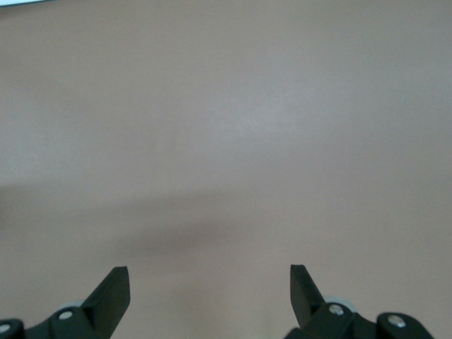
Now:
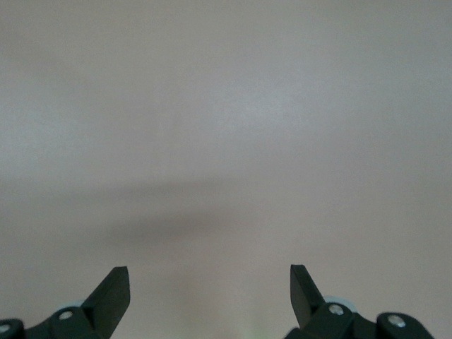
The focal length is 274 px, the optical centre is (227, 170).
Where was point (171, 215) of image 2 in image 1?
[174, 227]
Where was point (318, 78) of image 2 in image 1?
[309, 86]
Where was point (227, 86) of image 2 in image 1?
[222, 99]
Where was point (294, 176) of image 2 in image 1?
[292, 183]
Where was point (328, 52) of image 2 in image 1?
[316, 61]
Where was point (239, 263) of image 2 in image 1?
[244, 272]
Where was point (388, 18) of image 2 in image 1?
[372, 25]
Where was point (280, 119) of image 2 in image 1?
[275, 128]
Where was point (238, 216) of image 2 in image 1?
[240, 225]
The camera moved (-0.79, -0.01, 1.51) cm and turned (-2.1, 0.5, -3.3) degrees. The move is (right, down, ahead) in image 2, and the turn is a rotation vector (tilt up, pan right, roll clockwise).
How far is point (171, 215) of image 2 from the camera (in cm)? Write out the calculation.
In image 1: (174, 227)
Lens distortion: small
Corrected for the turn = (174, 227) rotated by (2.1, -0.5, 3.3) degrees = (169, 214)
Disparity in x = 169 - 171 = -2 px, too small to triangulate
Depth by eye ≈ 65.5 cm
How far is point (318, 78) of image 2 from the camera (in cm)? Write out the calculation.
In image 1: (309, 86)
Lens distortion: small
Corrected for the turn = (309, 86) rotated by (2.1, -0.5, 3.3) degrees = (312, 80)
Disparity in x = 312 - 318 = -6 px, too small to triangulate
Depth by eye ≈ 61.8 cm
